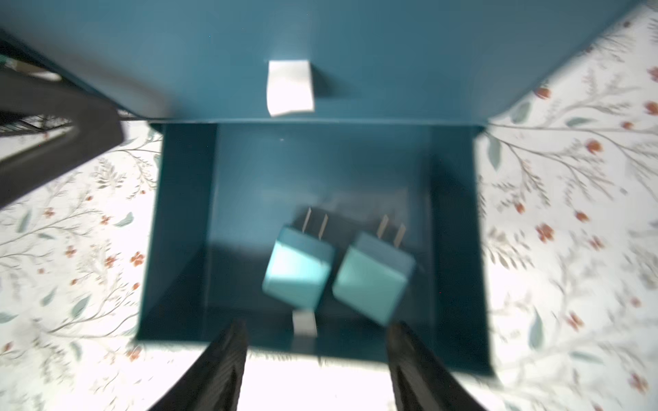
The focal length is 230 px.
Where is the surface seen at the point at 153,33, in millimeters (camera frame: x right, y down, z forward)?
(-53, -50, 73)

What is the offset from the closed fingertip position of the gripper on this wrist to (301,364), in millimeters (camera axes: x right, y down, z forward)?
(-21, 106, 144)

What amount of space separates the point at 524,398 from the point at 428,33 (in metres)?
0.30

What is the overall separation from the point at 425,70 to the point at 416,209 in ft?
0.39

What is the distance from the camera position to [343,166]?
18.4 centimetres

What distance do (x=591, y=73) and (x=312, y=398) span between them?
44.9cm

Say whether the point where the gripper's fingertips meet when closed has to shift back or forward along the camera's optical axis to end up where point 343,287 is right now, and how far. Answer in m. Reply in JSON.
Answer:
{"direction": "forward", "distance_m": 0.059}

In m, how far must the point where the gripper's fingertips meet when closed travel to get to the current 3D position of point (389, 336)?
0.03

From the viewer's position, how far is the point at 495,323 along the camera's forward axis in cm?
22.6

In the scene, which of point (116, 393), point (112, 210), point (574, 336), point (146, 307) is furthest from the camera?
point (112, 210)

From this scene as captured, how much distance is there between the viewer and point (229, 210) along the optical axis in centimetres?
19.0

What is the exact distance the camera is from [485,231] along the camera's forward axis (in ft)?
0.79

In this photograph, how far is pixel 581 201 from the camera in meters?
0.24

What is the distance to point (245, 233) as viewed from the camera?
188 mm

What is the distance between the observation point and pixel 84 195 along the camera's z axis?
0.30 meters

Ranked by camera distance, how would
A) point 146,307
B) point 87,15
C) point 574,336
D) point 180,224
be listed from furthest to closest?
1. point 574,336
2. point 180,224
3. point 146,307
4. point 87,15

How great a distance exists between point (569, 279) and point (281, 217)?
0.28m

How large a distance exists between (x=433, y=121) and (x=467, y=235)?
0.07 metres

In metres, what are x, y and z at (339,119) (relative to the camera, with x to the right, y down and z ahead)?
(0.009, -0.038, 0.114)

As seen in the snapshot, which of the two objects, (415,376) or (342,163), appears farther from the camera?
(342,163)

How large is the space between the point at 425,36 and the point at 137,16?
0.09 m

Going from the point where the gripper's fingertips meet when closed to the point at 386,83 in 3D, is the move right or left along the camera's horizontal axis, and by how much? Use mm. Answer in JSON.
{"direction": "right", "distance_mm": 24}

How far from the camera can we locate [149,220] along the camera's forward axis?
0.935 feet

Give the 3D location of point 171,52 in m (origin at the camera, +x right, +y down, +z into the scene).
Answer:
(-0.053, -0.049, 0.080)

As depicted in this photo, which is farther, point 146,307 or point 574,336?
point 574,336

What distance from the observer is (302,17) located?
0.07m

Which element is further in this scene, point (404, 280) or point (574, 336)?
point (574, 336)
